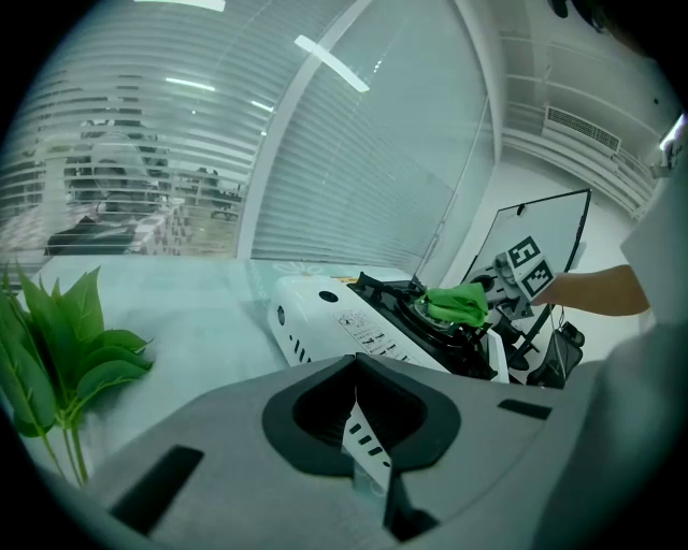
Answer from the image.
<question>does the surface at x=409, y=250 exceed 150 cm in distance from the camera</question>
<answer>Nope</answer>
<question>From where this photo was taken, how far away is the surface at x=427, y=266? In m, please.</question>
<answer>1.209 m</answer>
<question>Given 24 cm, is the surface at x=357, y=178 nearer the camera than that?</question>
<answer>Nope</answer>
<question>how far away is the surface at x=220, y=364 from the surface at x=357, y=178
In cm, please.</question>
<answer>53.8 cm</answer>
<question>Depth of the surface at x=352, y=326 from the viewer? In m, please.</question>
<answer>0.145 m</answer>
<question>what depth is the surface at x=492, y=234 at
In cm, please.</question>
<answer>129.3 cm</answer>
